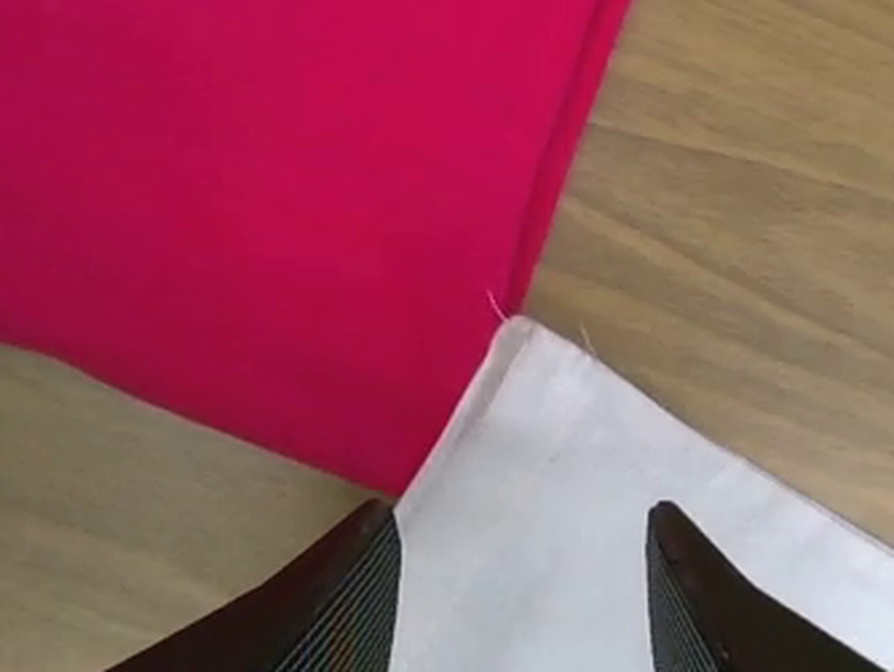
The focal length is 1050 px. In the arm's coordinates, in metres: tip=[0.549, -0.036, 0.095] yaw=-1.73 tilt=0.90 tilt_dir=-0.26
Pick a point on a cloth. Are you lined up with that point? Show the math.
Cloth: pixel (159, 62)
Where the gripper would land, going straight down: (486, 494)
Error right in the picture: about -0.060 m
Error up in the picture: about 0.078 m
Picture right, in the arm's axes = (cos(yaw), sin(yaw)) = (cos(-1.73), sin(-1.73)) = (-0.159, -0.987)
Picture up, in the arm's axes = (-sin(yaw), cos(yaw)) = (0.987, -0.159)
Move = error right * picture right + error up * picture up = -0.060 * (-0.159, -0.987) + 0.078 * (0.987, -0.159) = (0.087, 0.047) m
Target = tip + move = (0.549, -0.036) + (0.087, 0.047) = (0.636, 0.011) m
Length of the move = sqrt(0.087^2 + 0.047^2) = 0.099 m
Lined up (within 0.02 m)? 0.099 >= 0.02, so no
